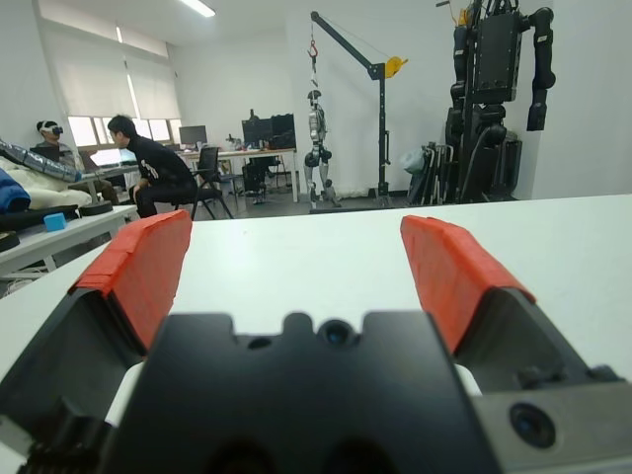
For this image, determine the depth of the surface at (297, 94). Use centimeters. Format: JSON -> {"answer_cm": 310.1}
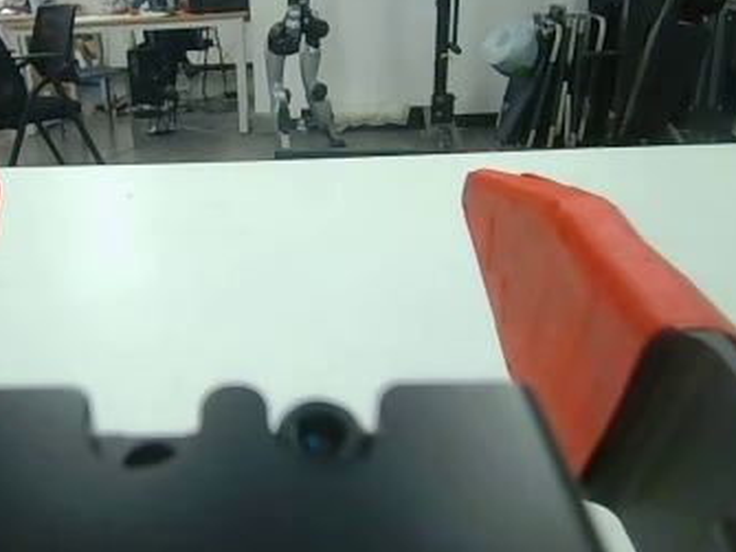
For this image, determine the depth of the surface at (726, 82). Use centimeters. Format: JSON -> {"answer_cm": 239.5}
